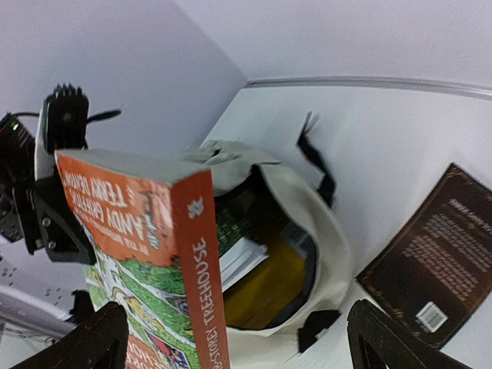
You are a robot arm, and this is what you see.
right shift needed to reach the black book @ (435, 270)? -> yes
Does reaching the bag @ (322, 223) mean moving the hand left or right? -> Pretty sure it's right.
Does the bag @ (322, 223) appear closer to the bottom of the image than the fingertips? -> No.
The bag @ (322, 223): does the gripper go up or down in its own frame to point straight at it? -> Move the gripper down.
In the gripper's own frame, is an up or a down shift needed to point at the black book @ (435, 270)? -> It's down.
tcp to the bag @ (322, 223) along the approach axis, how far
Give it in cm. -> 20.2 cm along the approach axis.
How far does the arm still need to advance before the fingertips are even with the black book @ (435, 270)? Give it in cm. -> Approx. 11.1 cm.
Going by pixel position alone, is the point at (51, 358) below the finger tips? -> Yes.
